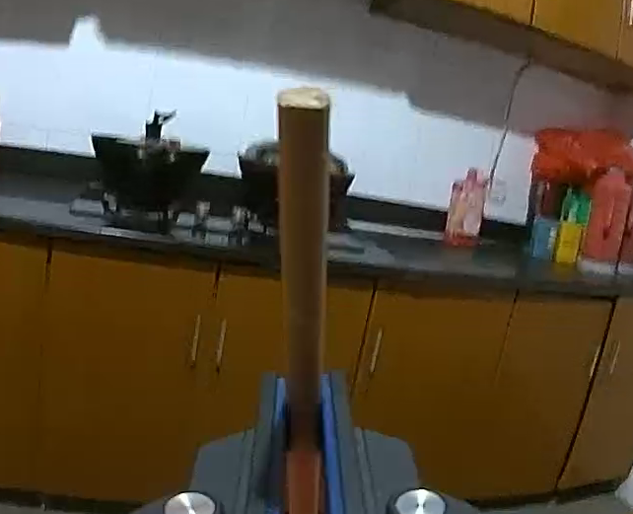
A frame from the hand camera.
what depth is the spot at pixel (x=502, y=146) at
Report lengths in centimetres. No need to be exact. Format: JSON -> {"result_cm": 211}
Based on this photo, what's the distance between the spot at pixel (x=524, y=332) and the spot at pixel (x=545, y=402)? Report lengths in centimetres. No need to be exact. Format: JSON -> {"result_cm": 26}
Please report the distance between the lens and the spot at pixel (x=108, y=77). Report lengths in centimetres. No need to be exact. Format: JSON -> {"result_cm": 171}
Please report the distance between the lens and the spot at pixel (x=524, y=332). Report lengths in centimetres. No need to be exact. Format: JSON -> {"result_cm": 161}
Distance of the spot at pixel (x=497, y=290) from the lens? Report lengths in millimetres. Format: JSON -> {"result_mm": 1559}
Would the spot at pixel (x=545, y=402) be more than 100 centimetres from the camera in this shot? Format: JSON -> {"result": true}
